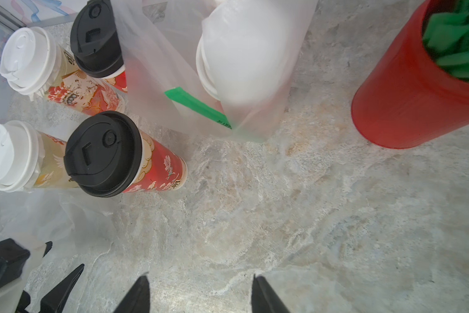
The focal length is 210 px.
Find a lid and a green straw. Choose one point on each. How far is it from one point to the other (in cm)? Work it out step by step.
Lid: at (103, 148), depth ≈ 21.7 cm
Green straw: at (202, 109), depth ≈ 17.3 cm
Difference across the image ≈ 10.5 cm
Depth difference = 21.7 − 17.3 = 4.4 cm
Straight-line distance = √(difference across the image² + depth difference²) = √(10.5² + 4.4²) = 11.4 cm
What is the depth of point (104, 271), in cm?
40.5
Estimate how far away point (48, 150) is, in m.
0.30
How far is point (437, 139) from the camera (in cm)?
27.5
